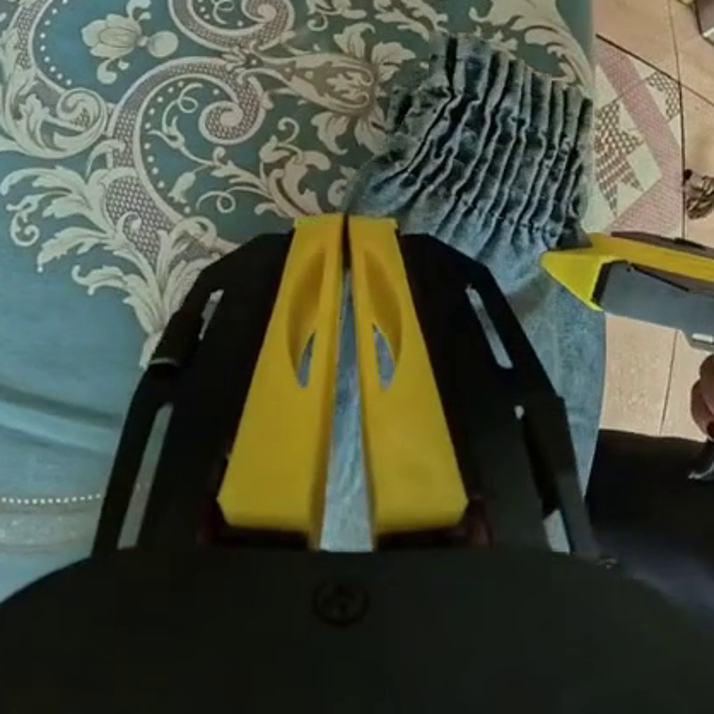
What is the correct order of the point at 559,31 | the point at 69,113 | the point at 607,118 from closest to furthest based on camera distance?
the point at 69,113, the point at 559,31, the point at 607,118

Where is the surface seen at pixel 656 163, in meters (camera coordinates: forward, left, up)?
(1.043, -0.796, 0.463)

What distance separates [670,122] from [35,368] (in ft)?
4.856

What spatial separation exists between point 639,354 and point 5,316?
49.33 inches

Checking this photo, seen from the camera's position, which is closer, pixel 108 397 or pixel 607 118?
pixel 108 397

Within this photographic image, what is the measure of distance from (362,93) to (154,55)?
13.3 centimetres

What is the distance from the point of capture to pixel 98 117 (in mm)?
230

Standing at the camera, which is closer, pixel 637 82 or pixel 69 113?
pixel 69 113

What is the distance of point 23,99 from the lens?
217mm

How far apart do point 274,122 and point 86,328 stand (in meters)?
0.161

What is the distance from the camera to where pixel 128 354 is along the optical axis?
0.247 meters

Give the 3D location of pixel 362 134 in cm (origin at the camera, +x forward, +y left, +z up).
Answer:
(26.5, -0.4, 13.2)

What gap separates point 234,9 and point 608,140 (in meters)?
1.063

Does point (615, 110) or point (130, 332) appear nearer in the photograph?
point (130, 332)

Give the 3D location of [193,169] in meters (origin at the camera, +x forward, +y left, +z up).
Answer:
(0.246, 0.093, 0.102)

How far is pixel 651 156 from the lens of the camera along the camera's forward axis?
1.036 m

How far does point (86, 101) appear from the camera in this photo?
0.227m

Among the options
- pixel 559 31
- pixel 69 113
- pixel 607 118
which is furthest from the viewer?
pixel 607 118

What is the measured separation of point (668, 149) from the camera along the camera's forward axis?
3.461 ft

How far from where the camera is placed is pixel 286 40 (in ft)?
0.819

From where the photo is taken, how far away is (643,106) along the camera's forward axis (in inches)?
40.29

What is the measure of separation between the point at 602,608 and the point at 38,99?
330 millimetres

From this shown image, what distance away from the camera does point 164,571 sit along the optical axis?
57 millimetres
